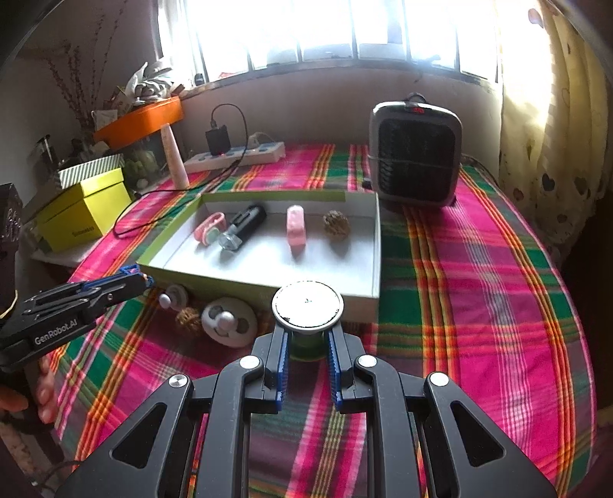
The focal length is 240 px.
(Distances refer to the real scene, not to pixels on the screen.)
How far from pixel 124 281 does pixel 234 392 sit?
0.14m

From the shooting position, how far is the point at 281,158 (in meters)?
0.47

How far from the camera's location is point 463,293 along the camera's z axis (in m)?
0.18

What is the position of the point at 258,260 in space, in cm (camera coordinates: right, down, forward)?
(-4.8, 0.4, 24.2)

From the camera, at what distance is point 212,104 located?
535mm

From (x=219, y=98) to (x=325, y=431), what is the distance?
73.2 cm

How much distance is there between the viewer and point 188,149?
0.63 m

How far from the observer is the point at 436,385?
0.06m

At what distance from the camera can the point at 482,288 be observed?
17.7 cm

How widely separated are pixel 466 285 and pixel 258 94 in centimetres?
62.5

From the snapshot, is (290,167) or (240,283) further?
(290,167)

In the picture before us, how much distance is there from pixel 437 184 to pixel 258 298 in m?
0.24

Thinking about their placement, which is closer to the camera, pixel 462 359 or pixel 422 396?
pixel 422 396

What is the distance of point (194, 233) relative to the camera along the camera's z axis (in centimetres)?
26.7

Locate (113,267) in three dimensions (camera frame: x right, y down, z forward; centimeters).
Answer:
(-28.9, 1.7, 27.1)

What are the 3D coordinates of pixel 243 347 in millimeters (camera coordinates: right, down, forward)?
(-47, 71, 171)

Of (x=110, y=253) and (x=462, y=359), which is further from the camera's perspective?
(x=110, y=253)

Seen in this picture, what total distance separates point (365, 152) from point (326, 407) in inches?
18.72

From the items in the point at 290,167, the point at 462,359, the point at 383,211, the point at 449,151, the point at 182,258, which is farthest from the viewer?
the point at 290,167

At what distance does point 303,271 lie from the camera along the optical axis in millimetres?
223

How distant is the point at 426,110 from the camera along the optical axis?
0.20 m

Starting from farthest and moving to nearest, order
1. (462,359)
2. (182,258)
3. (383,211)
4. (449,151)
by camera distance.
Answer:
(383,211) → (182,258) → (449,151) → (462,359)

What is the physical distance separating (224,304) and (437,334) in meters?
0.17
